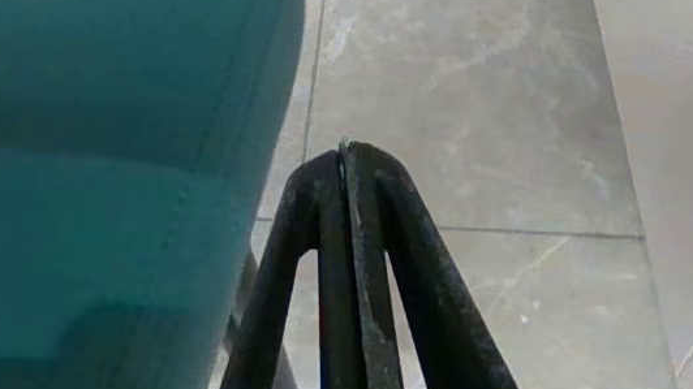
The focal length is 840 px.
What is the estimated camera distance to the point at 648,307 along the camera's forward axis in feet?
2.855

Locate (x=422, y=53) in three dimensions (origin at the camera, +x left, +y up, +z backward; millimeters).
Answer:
(-99, 188, -1135)

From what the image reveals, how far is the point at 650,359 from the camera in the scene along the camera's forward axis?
830 millimetres

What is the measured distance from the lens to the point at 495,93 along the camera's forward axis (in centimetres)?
108.0

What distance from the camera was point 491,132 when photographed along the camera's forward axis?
1.035 metres

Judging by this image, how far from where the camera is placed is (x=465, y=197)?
967mm

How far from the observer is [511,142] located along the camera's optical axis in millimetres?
1024

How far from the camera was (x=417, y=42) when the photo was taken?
115.1 centimetres

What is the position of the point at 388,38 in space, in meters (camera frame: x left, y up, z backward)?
(-0.055, 0.214, -1.157)

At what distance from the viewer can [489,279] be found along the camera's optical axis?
890mm

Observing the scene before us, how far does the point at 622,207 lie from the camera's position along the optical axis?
95.4 cm
